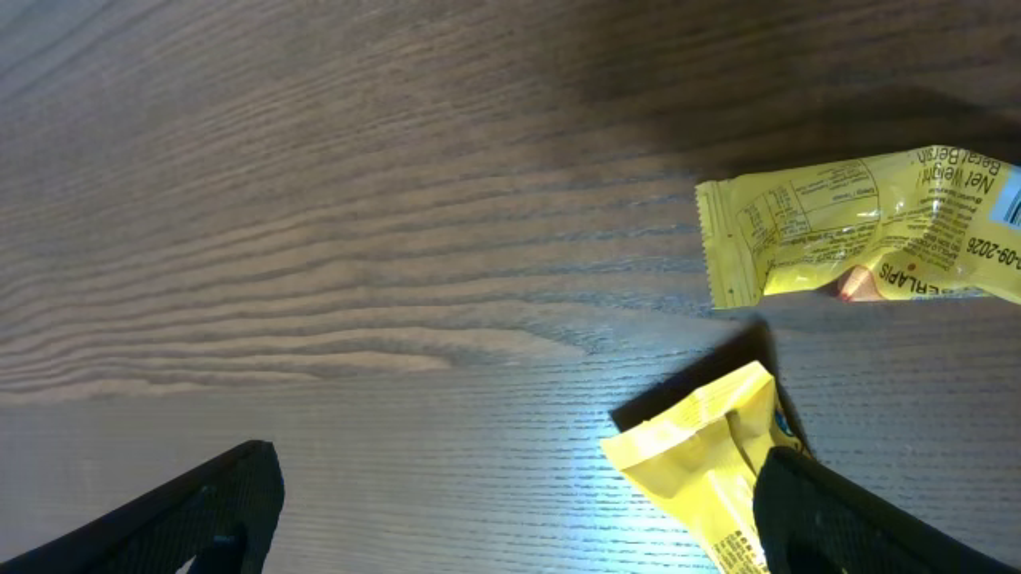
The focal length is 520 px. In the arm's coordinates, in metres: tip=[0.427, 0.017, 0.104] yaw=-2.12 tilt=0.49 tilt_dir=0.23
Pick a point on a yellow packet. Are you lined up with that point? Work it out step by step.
Yellow packet: pixel (902, 217)
Spot straight below the gripper: (613, 344)
Gap right in the image ≈ 0.082 m
Gap up in the image ≈ 0.049 m
Image right, in the arm's axes = (cos(yaw), sin(yaw)) = (cos(-2.12), sin(-2.12)) = (-0.522, -0.853)
Image up, in the arm's axes = (-sin(yaw), cos(yaw)) = (0.853, -0.522)
Move = gap right × image right + gap up × image up = 0.082 × (-0.522, -0.853) + 0.049 × (0.853, -0.522) = (-0.001, -0.096) m
New position = tip + move = (0.427, 0.017) + (-0.001, -0.096) = (0.426, -0.079) m
Length of the move = √((-0.001)² + (-0.096)²) = 0.096 m
Lined up (within 0.02 m)? 0.096 ≥ 0.02, so no
